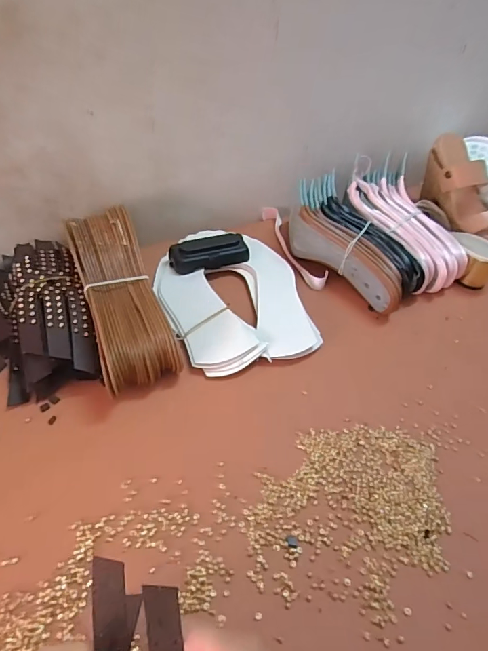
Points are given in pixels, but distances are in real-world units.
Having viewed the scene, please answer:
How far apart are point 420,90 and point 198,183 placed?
0.392 m

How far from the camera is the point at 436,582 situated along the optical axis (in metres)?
0.349

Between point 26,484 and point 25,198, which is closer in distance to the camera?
point 26,484

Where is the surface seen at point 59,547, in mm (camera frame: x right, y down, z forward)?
(-150, 180, 349)

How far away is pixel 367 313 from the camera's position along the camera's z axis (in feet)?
1.875

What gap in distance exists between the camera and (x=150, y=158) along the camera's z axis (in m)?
0.560

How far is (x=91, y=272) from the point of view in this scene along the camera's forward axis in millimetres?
486

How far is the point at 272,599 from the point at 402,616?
10.1 centimetres

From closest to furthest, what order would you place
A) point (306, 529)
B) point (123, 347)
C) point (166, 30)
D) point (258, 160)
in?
point (306, 529) → point (123, 347) → point (166, 30) → point (258, 160)

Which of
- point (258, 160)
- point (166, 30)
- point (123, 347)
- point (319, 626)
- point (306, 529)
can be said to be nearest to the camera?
point (319, 626)

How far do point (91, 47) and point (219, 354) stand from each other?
1.155 ft

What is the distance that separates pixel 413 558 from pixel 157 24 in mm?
581

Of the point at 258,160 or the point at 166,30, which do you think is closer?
the point at 166,30

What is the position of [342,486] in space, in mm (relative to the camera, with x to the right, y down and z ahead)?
(91, 149, 399)

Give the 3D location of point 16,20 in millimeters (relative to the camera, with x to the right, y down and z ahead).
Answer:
(-218, -292, 412)

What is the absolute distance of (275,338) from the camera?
498 mm

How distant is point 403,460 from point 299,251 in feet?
1.032

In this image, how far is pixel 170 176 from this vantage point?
1.951ft

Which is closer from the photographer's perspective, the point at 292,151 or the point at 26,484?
the point at 26,484

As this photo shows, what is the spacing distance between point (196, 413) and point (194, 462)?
0.055 m

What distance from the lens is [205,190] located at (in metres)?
0.636

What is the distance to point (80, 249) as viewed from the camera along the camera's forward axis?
0.493 meters

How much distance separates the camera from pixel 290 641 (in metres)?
0.316
